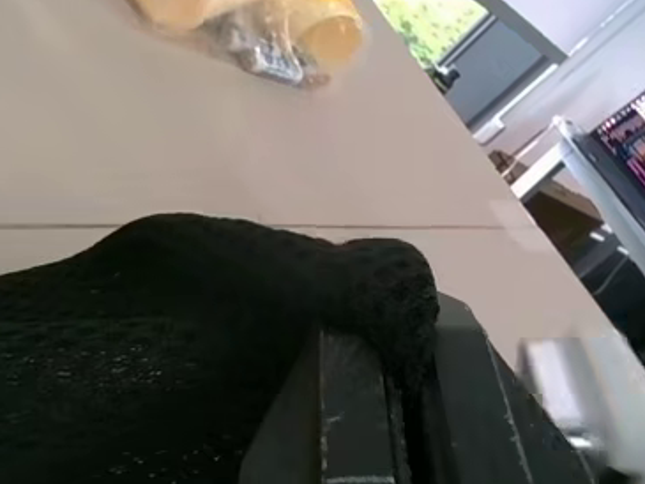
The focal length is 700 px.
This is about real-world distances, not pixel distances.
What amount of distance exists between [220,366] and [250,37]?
1.114 feet

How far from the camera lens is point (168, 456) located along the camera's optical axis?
0.099 m

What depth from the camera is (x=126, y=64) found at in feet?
1.056

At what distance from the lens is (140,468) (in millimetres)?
100

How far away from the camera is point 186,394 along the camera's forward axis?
0.098 meters

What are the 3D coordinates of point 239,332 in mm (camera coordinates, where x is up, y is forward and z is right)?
(-12, 95, -11)

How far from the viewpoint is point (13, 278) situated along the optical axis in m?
0.129

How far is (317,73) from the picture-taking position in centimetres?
45.1

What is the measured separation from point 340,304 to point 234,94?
32.2cm

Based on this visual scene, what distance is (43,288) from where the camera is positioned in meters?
0.120

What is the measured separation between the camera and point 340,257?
0.085 metres

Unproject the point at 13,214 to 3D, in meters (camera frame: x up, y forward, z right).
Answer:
(0.009, 0.219, -0.098)

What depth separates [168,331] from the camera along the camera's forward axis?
0.332 ft

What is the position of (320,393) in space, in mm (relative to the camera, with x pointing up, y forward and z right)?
(-15, 68, 0)
